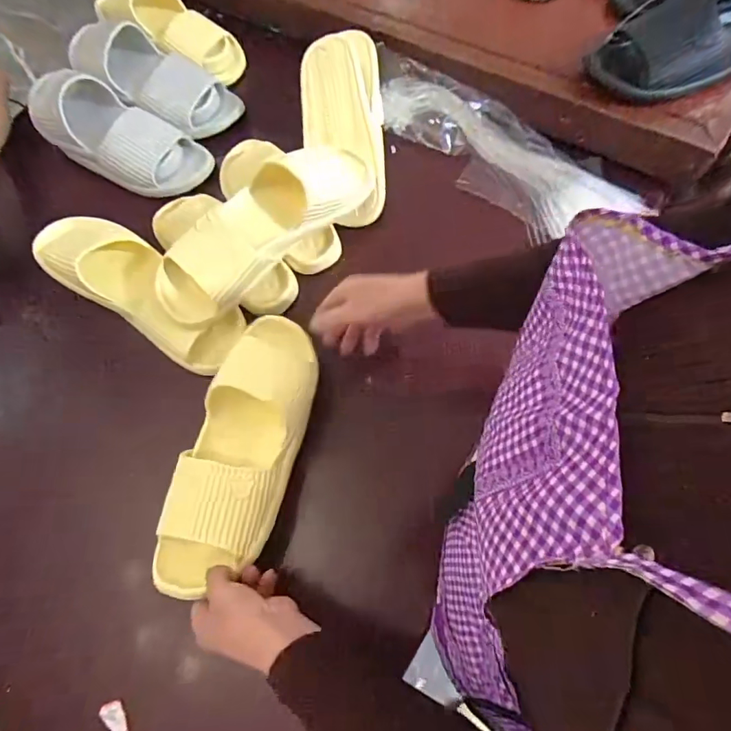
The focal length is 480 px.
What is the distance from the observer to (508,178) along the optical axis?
0.681 m

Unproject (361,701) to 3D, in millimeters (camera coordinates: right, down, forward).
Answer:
(-4, 339, 482)

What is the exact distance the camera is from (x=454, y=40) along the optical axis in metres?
0.697

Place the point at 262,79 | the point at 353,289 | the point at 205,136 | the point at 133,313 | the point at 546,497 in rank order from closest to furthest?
the point at 546,497
the point at 353,289
the point at 133,313
the point at 205,136
the point at 262,79

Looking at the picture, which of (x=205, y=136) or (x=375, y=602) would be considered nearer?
(x=375, y=602)

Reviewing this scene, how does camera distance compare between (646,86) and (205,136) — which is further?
(205,136)

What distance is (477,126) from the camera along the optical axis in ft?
2.260

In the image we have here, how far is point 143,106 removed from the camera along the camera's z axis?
0.732 metres

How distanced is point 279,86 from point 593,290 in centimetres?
80.1

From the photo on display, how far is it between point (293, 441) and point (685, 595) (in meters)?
0.398

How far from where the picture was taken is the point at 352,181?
610 mm

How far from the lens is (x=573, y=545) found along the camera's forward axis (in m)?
0.191

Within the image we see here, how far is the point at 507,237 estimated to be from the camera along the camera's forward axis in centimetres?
66.9

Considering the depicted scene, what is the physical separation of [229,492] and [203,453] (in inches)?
2.19

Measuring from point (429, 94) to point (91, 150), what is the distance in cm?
51.2

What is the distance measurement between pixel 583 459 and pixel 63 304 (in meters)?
0.804

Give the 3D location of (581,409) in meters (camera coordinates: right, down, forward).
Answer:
(0.098, 0.020, 0.216)

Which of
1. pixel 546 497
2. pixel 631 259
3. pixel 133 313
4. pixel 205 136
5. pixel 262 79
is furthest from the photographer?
pixel 262 79

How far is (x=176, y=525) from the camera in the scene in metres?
0.459

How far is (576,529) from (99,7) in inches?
40.63

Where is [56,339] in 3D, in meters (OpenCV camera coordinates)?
(-0.486, -0.042, 0.752)

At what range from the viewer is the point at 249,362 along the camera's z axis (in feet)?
1.657

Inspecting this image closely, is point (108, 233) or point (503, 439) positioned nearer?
point (503, 439)
